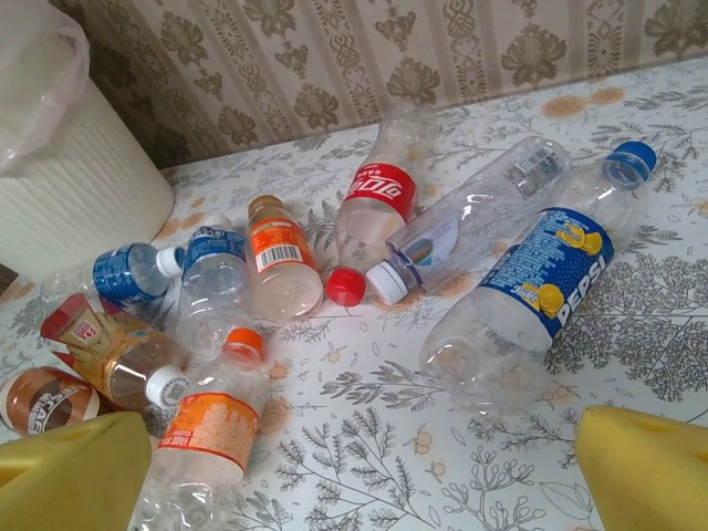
In image terms, the vertical direction the white cap at pixel (386,283) must move to reach the red-labelled cola bottle at pixel (376,199) is up.
For horizontal centring in the image, the blue-labelled Pepsi bottle at pixel (548,277) has to move to the left.
To place the red-labelled cola bottle at pixel (376,199) at the blue-labelled Pepsi bottle at pixel (548,277), the robot would have to move it horizontally to the right in the image.
From the camera's view, relative to the white cap at pixel (386,283), the blue-labelled Pepsi bottle at pixel (548,277) is on the right.
In this picture, the blue-labelled Pepsi bottle at pixel (548,277) is positioned, with respect to the loose red cap at pixel (345,288), to the right.
Vertical direction of the red-labelled cola bottle at pixel (376,199) from the loose red cap at pixel (345,288) in the frame: up
